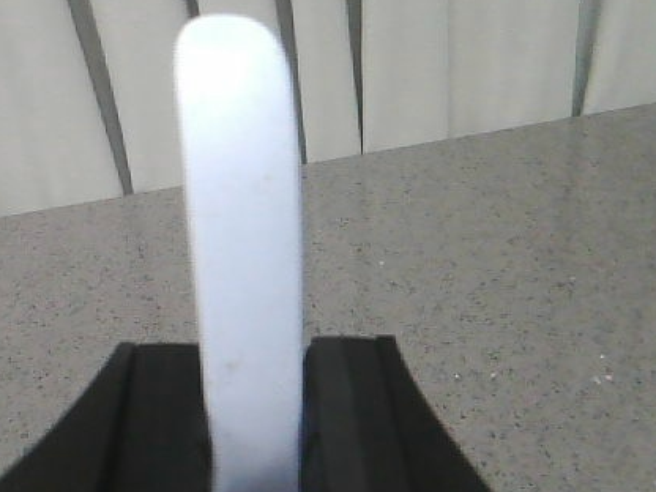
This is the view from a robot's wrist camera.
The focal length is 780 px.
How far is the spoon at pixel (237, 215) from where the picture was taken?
8.6 cm from the camera.
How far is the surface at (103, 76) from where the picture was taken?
69.6 cm from the camera.
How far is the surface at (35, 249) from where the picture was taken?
68.3 cm from the camera.
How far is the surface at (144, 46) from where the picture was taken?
67.3 cm from the camera.
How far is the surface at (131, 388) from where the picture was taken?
9.7 cm from the camera.
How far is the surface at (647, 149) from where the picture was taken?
76.7 cm from the camera.
